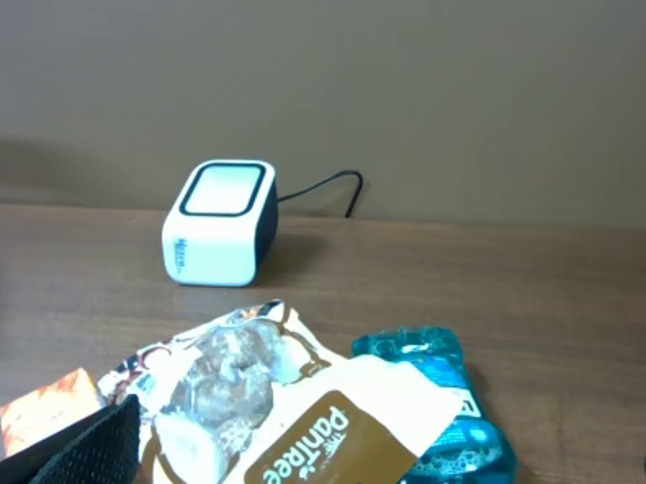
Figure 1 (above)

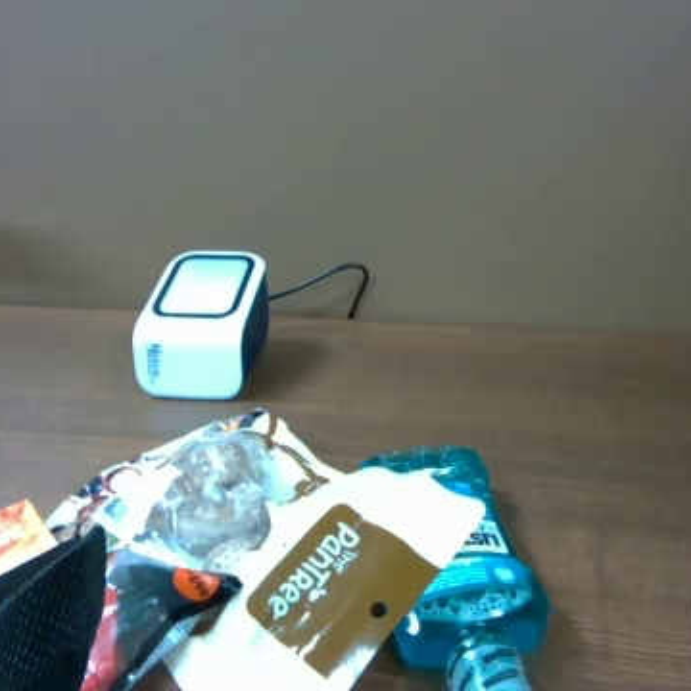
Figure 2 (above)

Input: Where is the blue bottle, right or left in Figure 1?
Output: right
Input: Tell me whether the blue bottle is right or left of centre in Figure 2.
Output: right
